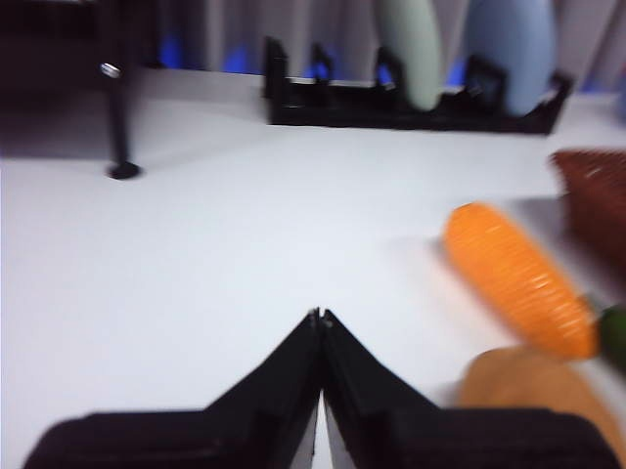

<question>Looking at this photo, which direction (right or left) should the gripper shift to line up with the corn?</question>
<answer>right</answer>
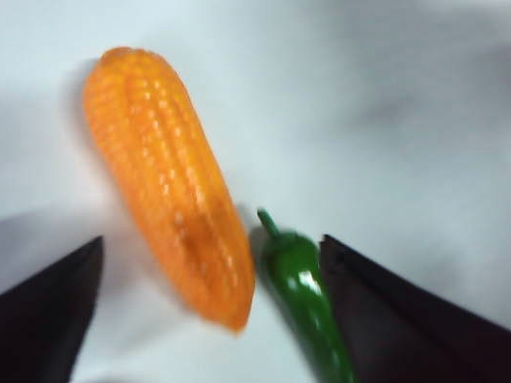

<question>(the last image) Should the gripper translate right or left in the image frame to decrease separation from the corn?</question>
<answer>left</answer>
